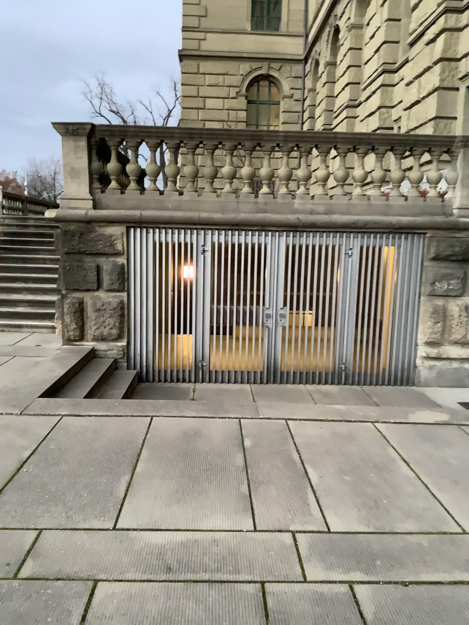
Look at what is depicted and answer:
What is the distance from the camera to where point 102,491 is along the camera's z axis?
3086mm

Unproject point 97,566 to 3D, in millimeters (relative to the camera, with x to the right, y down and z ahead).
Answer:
(-629, 1209, 2406)

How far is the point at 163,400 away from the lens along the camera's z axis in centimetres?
490

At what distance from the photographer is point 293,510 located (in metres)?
2.95

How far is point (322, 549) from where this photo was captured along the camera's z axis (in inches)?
102

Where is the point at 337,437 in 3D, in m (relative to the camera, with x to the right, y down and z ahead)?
(0.81, 1.03, 4.06)

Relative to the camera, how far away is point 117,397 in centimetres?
485

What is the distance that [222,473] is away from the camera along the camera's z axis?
11.1ft

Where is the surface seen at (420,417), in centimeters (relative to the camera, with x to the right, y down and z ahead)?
(163, 97, 452)

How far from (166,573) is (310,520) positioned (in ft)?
2.87

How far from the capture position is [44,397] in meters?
4.71

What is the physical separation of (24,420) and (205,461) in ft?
5.30

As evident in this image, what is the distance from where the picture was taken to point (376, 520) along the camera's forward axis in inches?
114

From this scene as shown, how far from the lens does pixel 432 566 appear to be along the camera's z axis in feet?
8.16

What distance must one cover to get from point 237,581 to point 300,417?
2.24m

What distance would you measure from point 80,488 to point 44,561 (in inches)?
27.2
